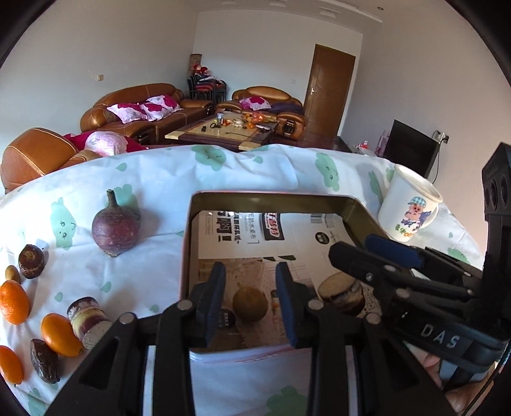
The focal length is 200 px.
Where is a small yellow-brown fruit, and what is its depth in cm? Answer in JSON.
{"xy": [250, 303], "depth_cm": 13.4}
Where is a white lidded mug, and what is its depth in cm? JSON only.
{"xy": [409, 208], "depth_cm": 21.0}
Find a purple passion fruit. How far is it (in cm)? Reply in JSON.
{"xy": [116, 227], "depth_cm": 14.9}
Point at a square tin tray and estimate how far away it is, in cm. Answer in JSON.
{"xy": [358, 208], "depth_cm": 21.8}
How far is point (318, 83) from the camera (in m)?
3.236
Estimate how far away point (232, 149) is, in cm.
136.0
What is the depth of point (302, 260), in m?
0.196
